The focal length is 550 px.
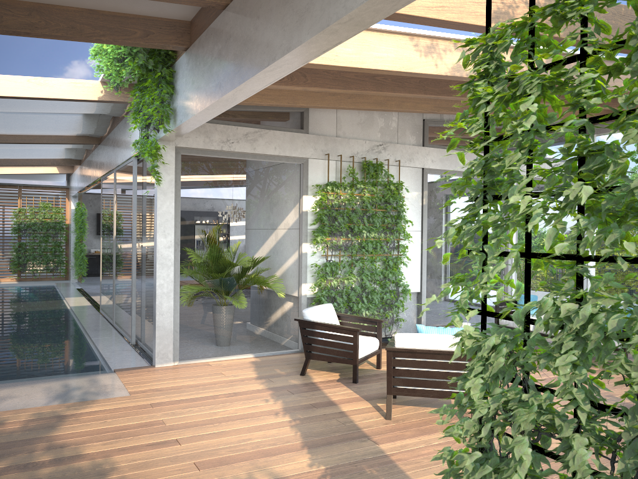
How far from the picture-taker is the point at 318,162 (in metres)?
7.65

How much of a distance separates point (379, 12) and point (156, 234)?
4586 mm

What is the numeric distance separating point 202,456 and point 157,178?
3337 mm

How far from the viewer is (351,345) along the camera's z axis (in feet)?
19.7

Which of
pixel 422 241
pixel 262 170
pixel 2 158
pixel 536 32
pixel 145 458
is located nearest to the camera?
pixel 536 32

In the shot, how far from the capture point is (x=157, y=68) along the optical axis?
18.7 ft

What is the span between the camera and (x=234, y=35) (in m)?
4.21

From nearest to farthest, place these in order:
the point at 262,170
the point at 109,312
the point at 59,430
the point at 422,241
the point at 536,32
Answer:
the point at 536,32 → the point at 59,430 → the point at 262,170 → the point at 422,241 → the point at 109,312

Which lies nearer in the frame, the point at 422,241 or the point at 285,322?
the point at 285,322

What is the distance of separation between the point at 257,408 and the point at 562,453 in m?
2.58

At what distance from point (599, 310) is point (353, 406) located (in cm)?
380

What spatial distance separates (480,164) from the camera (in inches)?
77.7

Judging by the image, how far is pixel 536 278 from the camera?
32.1 ft

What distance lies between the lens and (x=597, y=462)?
161 cm

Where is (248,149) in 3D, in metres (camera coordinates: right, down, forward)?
(-0.91, -1.15, 7.12)

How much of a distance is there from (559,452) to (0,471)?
11.8 ft

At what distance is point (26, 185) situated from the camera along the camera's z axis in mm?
17803

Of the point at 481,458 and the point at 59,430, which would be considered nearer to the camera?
the point at 481,458

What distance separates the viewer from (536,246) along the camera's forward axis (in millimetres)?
9772

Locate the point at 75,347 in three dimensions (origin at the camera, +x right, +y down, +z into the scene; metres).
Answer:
(-3.55, 1.58, 8.07)

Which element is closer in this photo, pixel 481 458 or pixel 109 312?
pixel 481 458

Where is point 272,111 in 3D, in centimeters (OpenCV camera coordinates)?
(-62, -169, 733)

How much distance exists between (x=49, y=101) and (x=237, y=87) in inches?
199
